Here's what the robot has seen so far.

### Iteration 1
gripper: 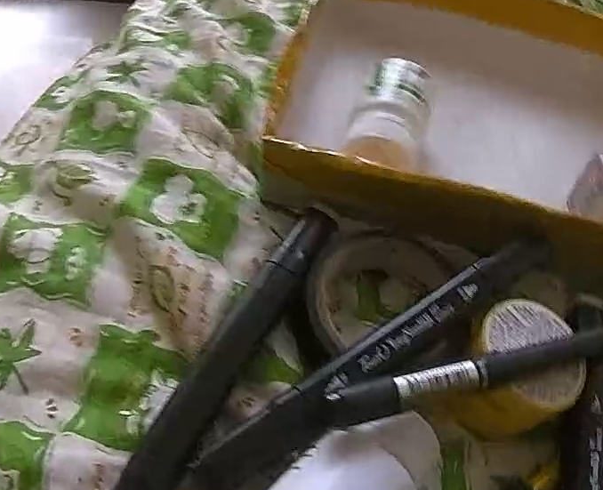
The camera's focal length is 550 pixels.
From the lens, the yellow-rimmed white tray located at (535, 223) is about 18.9 centimeters away.
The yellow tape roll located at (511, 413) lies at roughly 15.4 centimeters from the camera.
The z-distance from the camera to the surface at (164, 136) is 21.6 centimeters.

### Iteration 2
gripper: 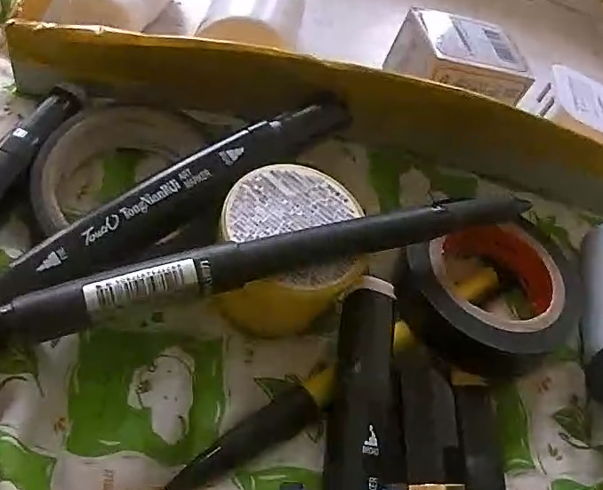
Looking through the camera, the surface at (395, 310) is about 14.5 centimeters away.
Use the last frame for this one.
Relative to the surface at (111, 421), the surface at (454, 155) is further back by 6.6 centimeters.
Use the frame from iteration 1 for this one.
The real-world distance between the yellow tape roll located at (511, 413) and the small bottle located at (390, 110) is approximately 12.8 centimeters.
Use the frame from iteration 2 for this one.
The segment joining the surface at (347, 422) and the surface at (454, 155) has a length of 11.1 centimeters.
